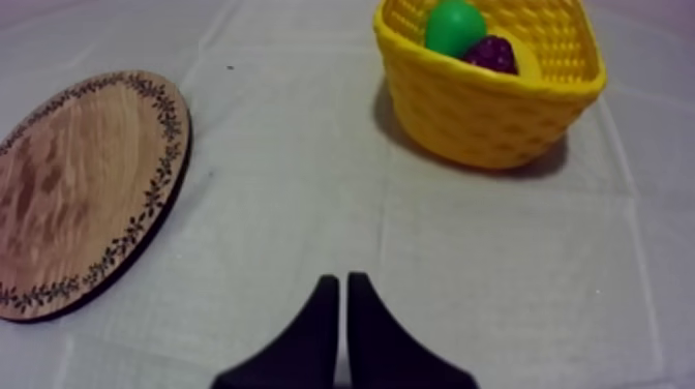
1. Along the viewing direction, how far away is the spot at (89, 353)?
That's 9.0 inches.
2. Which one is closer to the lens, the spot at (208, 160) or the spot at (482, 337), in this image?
It's the spot at (482, 337).
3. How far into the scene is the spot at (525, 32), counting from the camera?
That's 15.0 inches.
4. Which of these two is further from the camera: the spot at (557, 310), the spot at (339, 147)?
The spot at (339, 147) is more distant.
